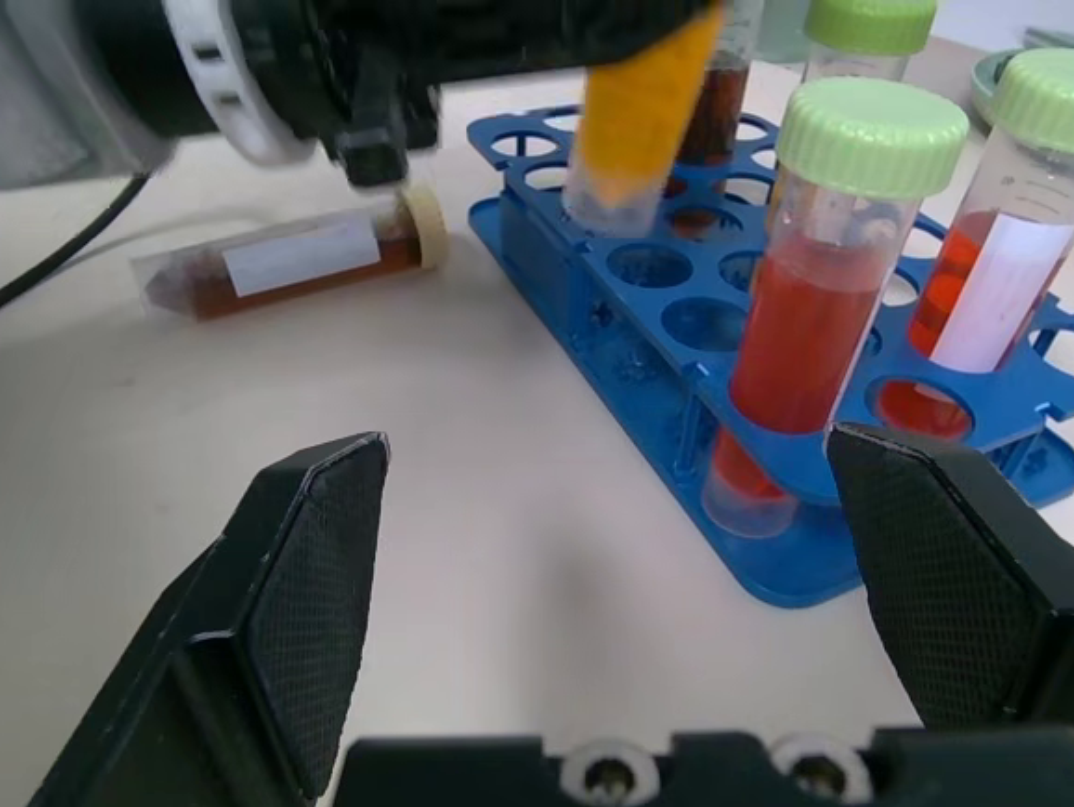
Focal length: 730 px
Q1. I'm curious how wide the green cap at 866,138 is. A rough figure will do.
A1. Looks like 3 cm.

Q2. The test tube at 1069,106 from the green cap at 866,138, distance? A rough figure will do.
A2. Just about 6 cm.

